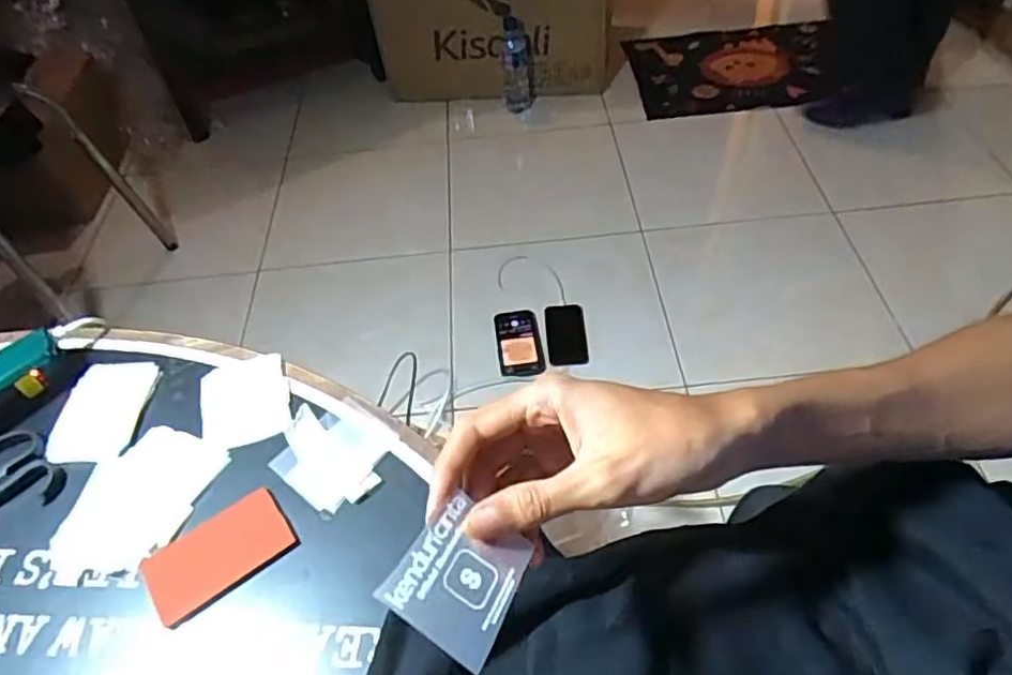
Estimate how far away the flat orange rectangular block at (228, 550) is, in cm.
43.1
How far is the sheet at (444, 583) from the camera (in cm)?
29.8
